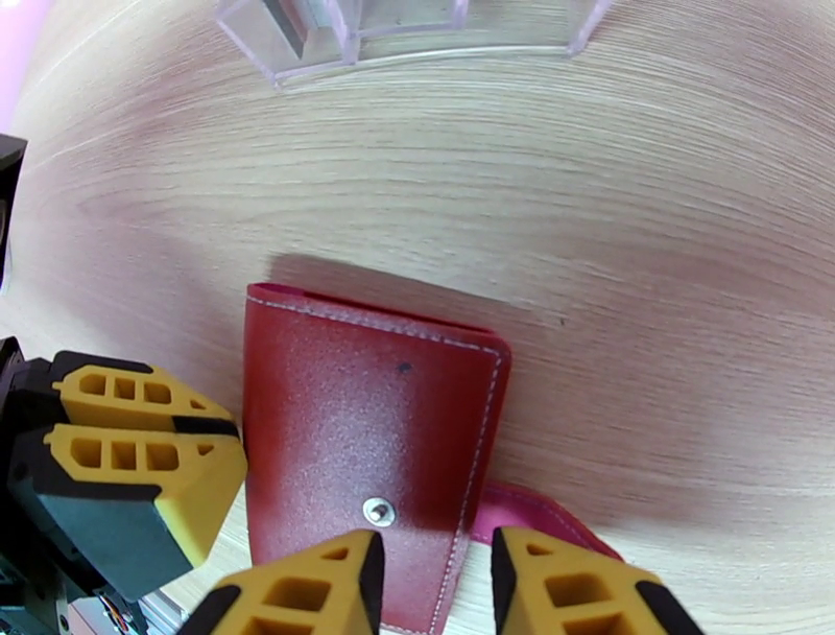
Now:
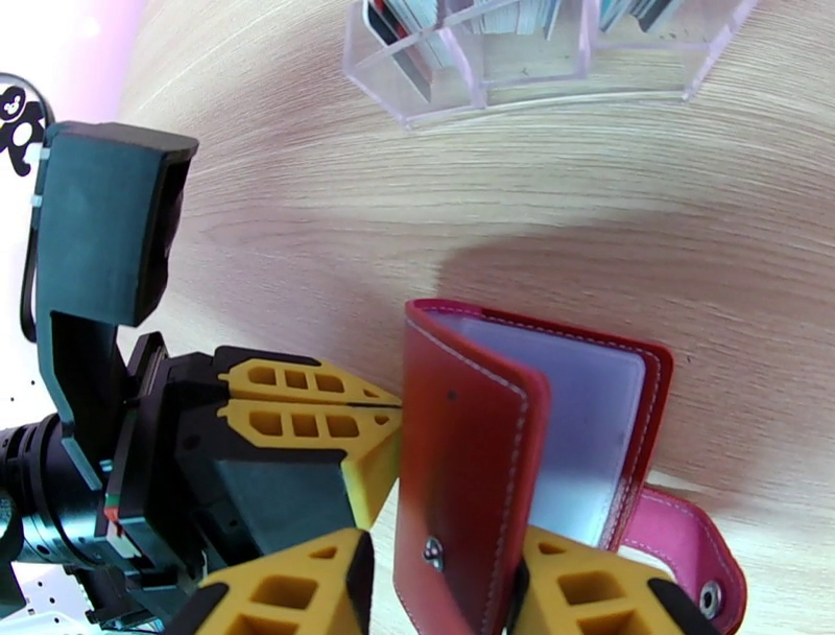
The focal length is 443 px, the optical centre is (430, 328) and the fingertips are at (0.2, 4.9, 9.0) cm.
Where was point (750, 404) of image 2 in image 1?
[636, 371]
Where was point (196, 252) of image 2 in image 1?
[71, 227]
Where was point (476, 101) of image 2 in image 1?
[347, 56]
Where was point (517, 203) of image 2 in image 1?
[378, 159]
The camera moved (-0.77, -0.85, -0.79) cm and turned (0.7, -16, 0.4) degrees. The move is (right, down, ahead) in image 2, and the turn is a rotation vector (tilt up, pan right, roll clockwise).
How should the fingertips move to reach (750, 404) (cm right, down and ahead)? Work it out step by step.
In image 1: (636, 371)
Lens distortion: too large to triangulate
Estimated depth ≈ 8.8 cm
Right of the camera ≈ 8.2 cm
Down from the camera ≈ 2.0 cm
From the fingertips = (right, down, depth) - fingertips = (8.2, 2.0, 8.8) - (0.2, 4.9, 9.0) = (8.0, -2.9, -0.2) cm
Would the fingertips close on that exact spot? no
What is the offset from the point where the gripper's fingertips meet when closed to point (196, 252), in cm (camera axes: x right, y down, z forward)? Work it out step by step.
In image 1: (71, 227)
Lens distortion: too large to triangulate
Estimated depth ≈ 24.2 cm
Right of the camera ≈ -14.6 cm
Down from the camera ≈ -4.7 cm
From the fingertips = (right, down, depth) - fingertips = (-14.6, -4.7, 24.2) - (0.2, 4.9, 9.0) = (-14.8, -9.6, 15.2) cm
Would the fingertips close on that exact spot? no
